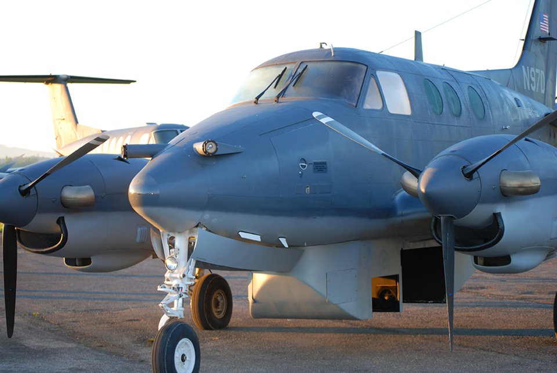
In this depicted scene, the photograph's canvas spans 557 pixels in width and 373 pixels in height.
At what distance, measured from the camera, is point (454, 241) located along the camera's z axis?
674 cm

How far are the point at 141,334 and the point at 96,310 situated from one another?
2464 mm

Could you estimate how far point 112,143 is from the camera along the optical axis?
22.4 meters

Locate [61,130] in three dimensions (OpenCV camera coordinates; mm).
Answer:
(-8151, -2117, 27078)

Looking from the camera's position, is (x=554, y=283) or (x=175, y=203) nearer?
(x=175, y=203)

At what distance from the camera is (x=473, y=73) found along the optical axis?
10492 mm

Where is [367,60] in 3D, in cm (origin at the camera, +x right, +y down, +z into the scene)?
(104, -148, 841)

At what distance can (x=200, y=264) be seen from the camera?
6.89m

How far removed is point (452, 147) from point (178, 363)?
3170 millimetres

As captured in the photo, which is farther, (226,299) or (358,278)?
(226,299)

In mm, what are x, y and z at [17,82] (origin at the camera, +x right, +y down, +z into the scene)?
(-8094, -3241, 22344)

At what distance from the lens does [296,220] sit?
23.5 feet

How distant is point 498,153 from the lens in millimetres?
6523

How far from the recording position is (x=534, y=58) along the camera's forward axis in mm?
12992

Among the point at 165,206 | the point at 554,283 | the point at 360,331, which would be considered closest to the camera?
the point at 165,206

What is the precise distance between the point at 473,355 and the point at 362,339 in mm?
1564

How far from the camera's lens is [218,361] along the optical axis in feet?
26.3

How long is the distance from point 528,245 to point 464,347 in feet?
7.38

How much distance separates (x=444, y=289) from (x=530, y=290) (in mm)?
5774

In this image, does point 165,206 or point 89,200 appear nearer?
point 165,206

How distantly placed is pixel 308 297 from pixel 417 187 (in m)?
1.95

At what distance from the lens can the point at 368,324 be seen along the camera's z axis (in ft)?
34.4

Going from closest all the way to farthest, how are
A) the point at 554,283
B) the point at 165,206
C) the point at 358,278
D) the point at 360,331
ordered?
the point at 165,206, the point at 358,278, the point at 360,331, the point at 554,283
